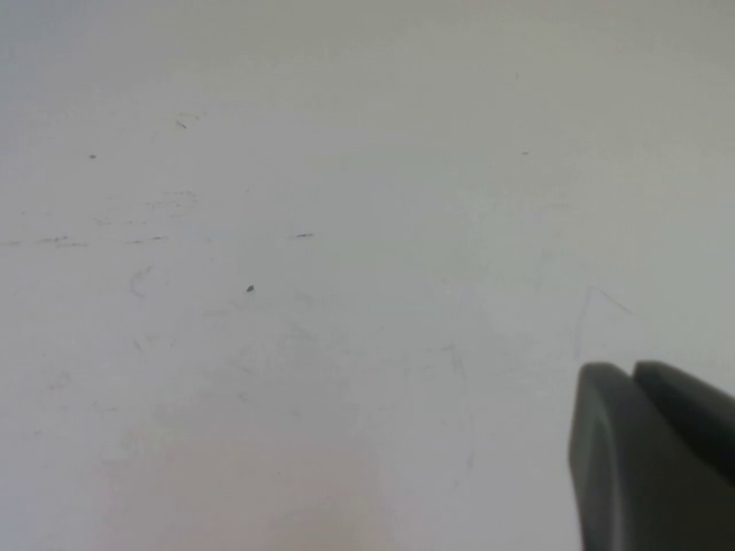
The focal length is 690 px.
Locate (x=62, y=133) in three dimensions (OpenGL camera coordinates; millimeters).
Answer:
(-153, 80, -356)

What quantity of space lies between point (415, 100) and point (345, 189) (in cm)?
7.3

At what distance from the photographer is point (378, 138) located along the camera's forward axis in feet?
1.153

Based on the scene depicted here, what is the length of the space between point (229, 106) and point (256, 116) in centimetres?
1.7

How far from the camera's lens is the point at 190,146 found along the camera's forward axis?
0.350 metres

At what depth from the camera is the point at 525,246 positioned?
309 mm

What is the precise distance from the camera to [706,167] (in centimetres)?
33.5

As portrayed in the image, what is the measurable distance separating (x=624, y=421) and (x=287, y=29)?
36.5 centimetres

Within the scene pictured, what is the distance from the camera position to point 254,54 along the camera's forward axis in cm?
39.3

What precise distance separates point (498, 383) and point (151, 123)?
222 mm

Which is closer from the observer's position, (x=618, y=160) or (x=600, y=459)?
(x=600, y=459)

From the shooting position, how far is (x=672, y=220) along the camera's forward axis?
0.316m

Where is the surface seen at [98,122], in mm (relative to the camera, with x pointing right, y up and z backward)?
(-137, 86, -360)

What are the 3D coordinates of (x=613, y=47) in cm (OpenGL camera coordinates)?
(13.8, 13.6, -39.2)

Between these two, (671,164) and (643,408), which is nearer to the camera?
(643,408)

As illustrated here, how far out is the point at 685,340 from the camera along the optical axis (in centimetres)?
27.9

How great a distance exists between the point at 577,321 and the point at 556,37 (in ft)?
0.638

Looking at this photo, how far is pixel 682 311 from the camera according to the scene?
0.942ft

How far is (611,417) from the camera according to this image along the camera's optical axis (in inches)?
3.85

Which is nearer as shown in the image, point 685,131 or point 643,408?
point 643,408

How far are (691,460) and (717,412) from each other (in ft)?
0.051
